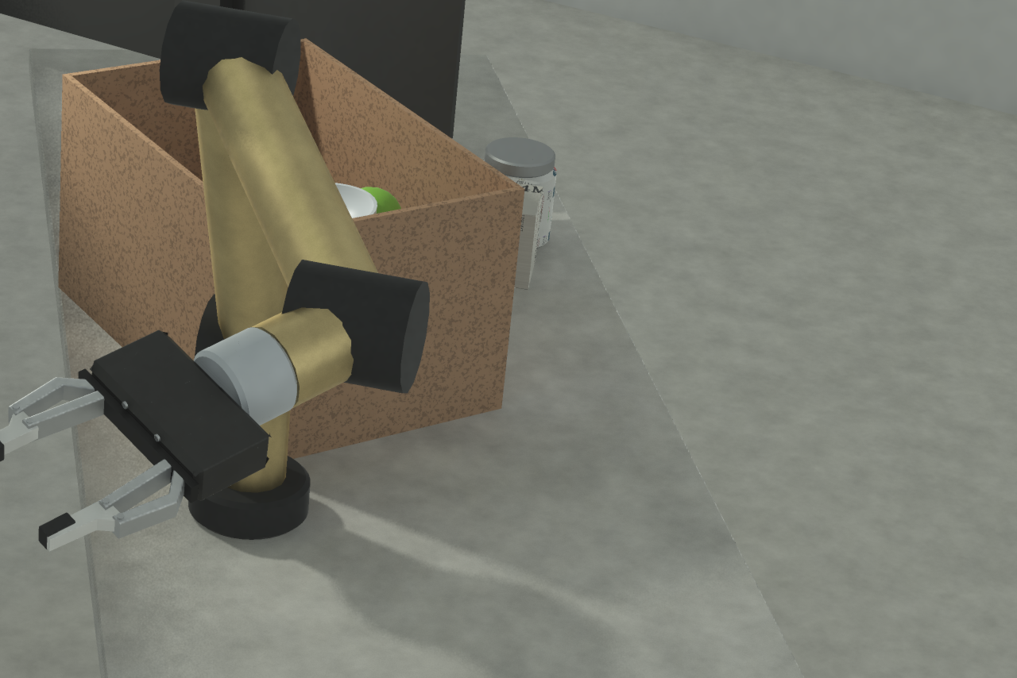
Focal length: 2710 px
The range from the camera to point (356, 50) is 9.2 ft.
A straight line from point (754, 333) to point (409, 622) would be 8.4 ft long.
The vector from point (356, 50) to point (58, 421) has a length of 3.8 ft.
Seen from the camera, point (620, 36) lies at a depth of 19.2 ft.
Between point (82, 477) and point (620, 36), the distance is 12.1 ft.
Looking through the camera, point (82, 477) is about 7.5 ft away.
